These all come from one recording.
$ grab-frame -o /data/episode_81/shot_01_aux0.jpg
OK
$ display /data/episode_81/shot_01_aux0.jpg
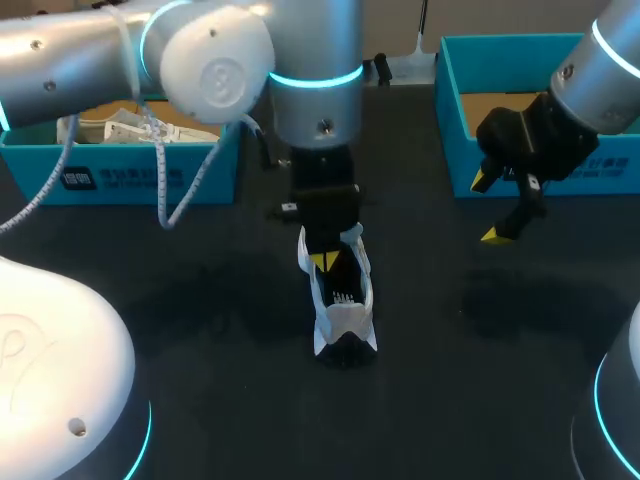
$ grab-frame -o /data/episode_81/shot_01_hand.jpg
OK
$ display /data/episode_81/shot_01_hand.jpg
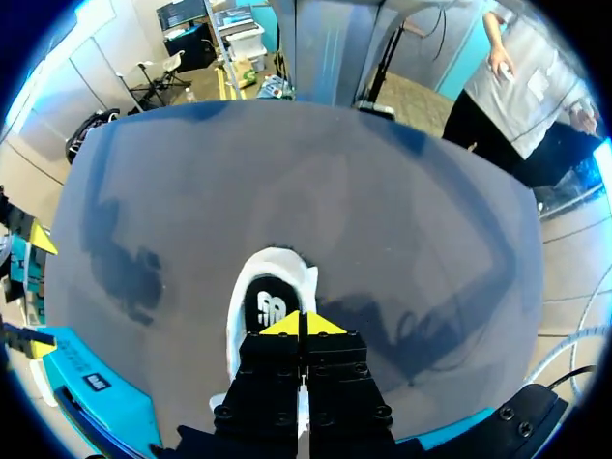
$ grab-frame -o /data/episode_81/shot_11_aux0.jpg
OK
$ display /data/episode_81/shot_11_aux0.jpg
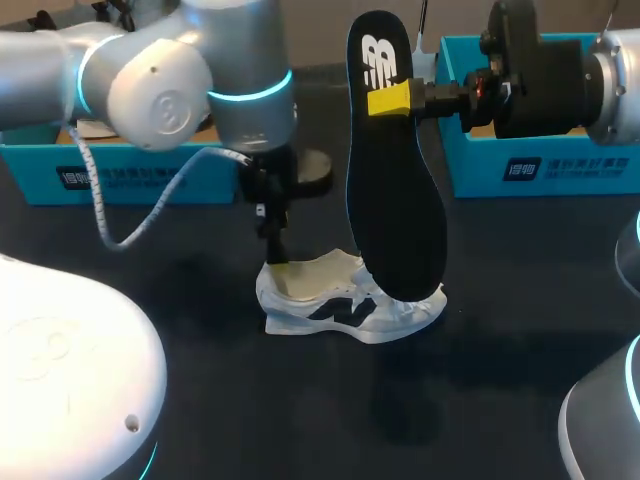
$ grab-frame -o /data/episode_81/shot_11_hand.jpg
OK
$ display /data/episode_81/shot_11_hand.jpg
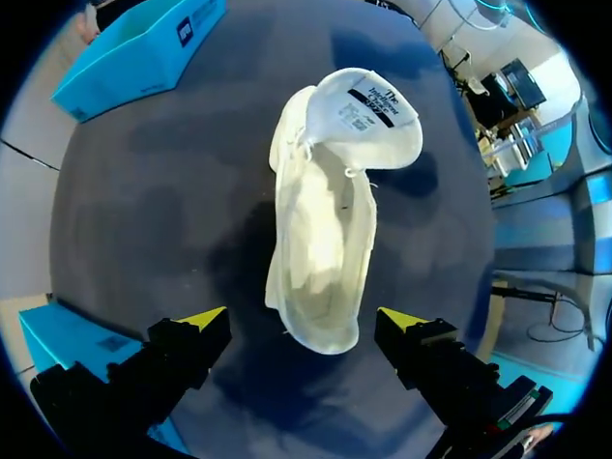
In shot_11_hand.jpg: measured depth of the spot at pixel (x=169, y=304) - 20.8 cm.
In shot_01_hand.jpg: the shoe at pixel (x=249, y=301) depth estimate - 19.5 cm.
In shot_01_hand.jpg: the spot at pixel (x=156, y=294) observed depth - 25.7 cm.
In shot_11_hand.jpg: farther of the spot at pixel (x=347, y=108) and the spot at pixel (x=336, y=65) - The spot at pixel (x=336, y=65).
